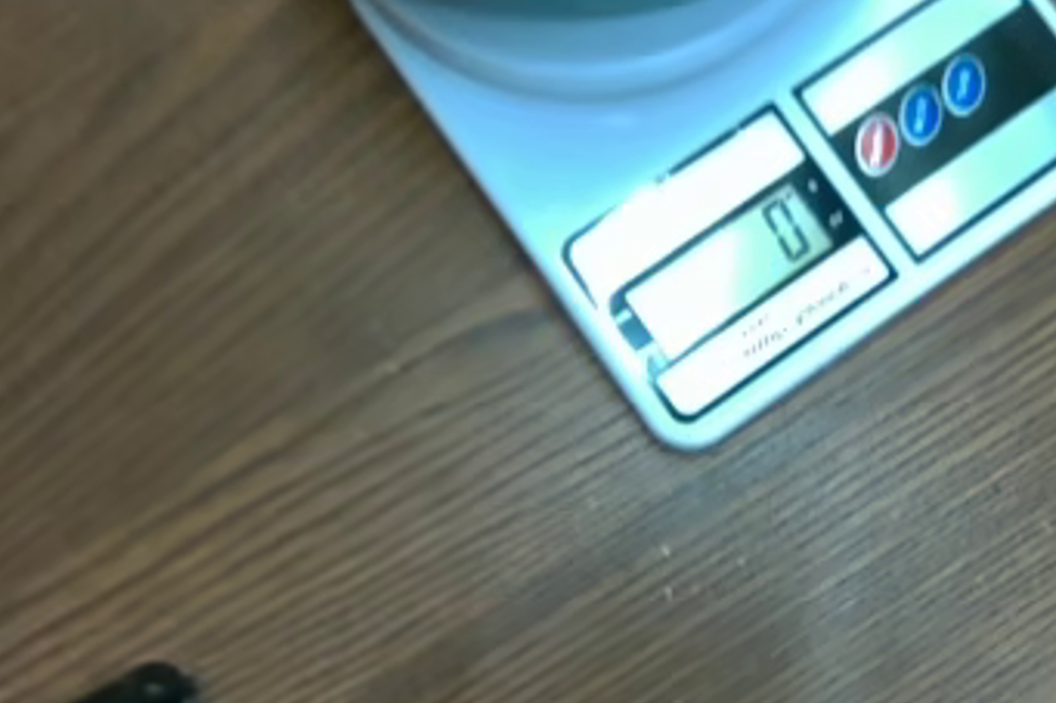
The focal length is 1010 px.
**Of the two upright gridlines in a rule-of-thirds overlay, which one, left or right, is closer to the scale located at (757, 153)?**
Right

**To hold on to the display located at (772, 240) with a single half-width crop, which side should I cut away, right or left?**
Left

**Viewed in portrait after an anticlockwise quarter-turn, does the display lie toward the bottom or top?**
Top

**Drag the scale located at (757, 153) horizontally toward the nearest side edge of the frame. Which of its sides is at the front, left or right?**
Right

